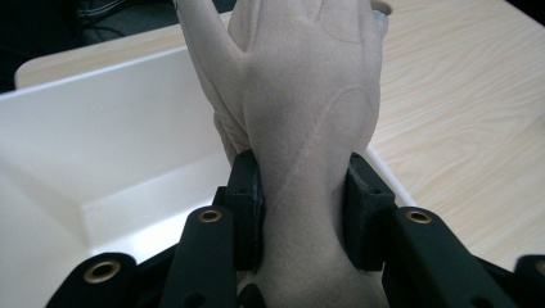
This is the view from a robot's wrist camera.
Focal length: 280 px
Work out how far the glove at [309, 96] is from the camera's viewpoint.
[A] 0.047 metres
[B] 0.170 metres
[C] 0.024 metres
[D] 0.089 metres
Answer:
[D]
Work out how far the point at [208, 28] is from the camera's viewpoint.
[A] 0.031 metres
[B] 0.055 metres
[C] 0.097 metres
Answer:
[C]
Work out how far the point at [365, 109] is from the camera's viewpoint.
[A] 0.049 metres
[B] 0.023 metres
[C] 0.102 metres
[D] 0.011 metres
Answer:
[C]
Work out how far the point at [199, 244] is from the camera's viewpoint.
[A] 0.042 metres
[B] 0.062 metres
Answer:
[B]
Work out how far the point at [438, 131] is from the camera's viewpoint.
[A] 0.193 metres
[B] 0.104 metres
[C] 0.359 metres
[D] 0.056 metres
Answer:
[C]
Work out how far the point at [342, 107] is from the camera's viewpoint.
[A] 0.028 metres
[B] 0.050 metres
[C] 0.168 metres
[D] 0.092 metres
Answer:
[D]
